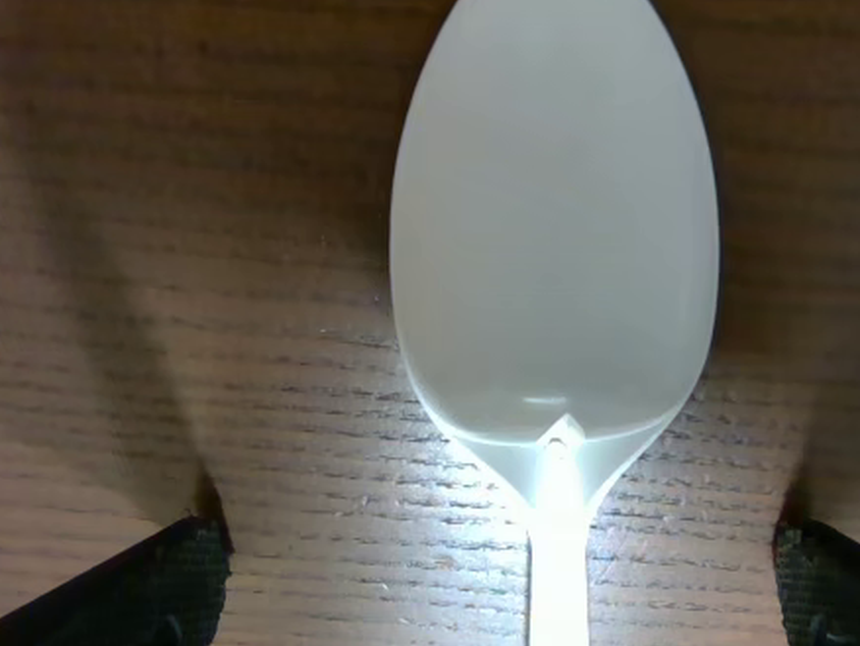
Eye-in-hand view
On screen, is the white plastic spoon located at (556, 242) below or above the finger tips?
above
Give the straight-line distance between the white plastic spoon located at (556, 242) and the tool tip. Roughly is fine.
about 2 in
